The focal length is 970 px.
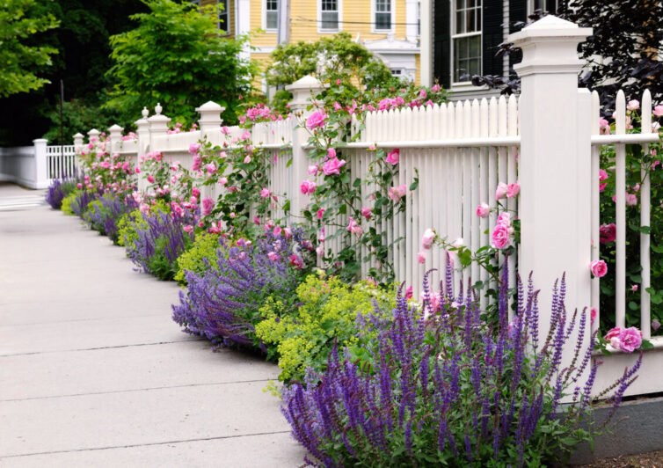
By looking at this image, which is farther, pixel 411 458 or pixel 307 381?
pixel 307 381

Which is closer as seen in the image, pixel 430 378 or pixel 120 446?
pixel 430 378

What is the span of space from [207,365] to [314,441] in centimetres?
226

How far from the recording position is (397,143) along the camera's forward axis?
557 centimetres

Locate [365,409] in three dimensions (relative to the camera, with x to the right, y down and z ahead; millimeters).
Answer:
(127, 659, 3641)

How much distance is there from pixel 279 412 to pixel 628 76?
162 inches

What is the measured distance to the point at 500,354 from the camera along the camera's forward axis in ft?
11.9

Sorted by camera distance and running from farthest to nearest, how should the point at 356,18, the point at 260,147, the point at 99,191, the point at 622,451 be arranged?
the point at 356,18 > the point at 99,191 > the point at 260,147 > the point at 622,451

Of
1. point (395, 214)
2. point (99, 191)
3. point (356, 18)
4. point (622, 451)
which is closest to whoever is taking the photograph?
point (622, 451)

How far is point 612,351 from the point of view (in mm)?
4234

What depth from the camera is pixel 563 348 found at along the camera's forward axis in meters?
4.03

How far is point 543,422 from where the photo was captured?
12.6ft

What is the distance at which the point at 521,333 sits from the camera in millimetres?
3795

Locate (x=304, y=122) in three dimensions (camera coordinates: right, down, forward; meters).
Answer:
(-0.19, -0.80, 6.98)

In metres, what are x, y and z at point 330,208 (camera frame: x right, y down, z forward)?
(-0.01, -0.18, 6.55)

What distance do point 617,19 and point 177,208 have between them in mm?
4950

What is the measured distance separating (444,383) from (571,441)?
551 millimetres

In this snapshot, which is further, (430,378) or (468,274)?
(468,274)

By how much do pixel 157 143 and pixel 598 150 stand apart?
9.75m

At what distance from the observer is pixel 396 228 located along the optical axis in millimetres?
5809

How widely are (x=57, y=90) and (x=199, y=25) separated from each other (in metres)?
21.1

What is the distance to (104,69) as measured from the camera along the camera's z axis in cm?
3934

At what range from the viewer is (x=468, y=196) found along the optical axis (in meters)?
4.79
